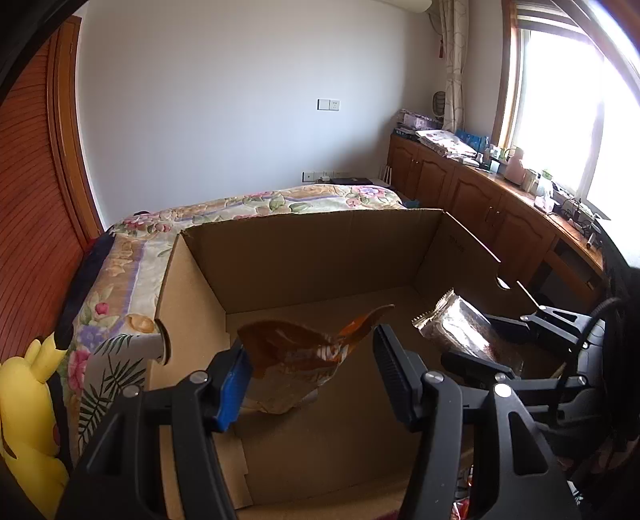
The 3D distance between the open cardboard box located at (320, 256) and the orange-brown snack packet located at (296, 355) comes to 177 mm.
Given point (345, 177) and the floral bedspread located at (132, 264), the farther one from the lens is point (345, 177).
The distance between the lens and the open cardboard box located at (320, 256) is 268 mm.
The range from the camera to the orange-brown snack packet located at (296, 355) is 98 mm.
